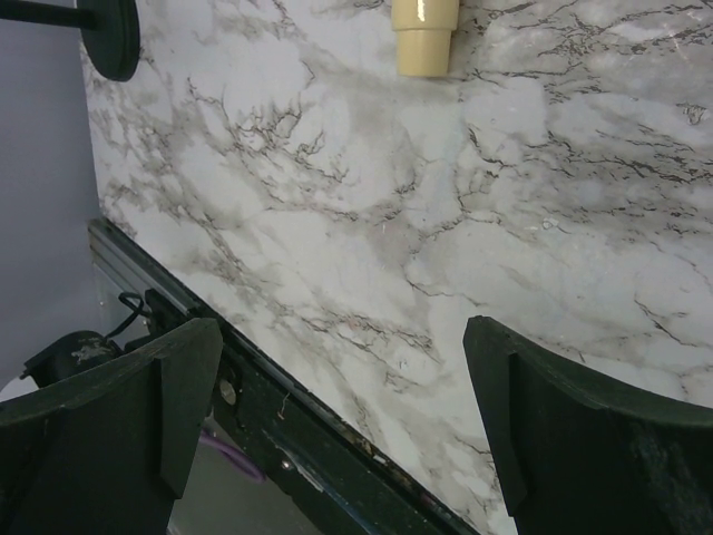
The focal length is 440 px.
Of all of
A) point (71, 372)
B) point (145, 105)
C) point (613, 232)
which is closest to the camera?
point (613, 232)

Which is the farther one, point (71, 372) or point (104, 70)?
point (104, 70)

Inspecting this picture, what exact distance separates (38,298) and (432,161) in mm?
668

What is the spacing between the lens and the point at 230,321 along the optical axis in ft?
1.457

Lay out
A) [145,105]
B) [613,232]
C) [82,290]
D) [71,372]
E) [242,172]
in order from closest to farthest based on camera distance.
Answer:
[613,232] < [242,172] < [71,372] < [145,105] < [82,290]

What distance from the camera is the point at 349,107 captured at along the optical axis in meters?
0.270

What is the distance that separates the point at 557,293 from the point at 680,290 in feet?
0.165

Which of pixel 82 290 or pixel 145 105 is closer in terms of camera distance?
pixel 145 105

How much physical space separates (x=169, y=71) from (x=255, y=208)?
0.160m

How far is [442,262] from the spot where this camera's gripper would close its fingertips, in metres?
0.122

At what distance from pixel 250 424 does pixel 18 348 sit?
1.458 feet

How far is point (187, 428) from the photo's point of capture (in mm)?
120

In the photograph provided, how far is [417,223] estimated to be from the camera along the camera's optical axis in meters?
0.260

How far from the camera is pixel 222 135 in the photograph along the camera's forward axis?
0.369m

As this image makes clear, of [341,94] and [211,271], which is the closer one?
[341,94]

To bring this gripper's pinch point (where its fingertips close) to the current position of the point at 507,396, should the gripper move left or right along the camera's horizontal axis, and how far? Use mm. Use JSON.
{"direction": "right", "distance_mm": 43}

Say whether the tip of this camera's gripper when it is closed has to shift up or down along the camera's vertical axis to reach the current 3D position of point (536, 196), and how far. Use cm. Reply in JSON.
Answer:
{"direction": "up", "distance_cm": 5.5}

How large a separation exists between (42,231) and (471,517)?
0.653m

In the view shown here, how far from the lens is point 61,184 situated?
1.984 feet

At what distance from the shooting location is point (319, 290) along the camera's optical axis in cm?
33.7

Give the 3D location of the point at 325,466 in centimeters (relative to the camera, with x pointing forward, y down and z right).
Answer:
(39.8, 17.9, -3.1)

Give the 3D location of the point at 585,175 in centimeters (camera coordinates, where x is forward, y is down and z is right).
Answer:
(19.3, -4.2, 10.0)

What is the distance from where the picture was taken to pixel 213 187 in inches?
15.67

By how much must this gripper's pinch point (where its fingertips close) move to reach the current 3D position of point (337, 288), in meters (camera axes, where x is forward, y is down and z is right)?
(0.174, -0.006, -0.010)

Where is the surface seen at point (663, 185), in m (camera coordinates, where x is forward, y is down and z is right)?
(0.175, -0.034, 0.123)

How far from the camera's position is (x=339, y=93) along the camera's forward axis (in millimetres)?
273
